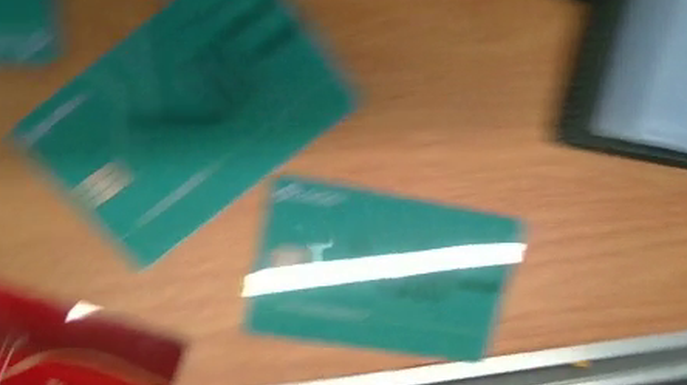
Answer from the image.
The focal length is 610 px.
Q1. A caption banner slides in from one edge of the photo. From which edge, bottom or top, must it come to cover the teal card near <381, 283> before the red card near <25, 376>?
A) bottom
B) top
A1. B) top

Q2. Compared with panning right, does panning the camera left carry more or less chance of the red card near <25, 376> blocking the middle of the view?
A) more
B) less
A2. A) more

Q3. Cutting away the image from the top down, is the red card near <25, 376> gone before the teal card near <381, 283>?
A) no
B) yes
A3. A) no

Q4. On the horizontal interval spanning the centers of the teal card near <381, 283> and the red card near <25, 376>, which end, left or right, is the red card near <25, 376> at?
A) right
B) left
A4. B) left

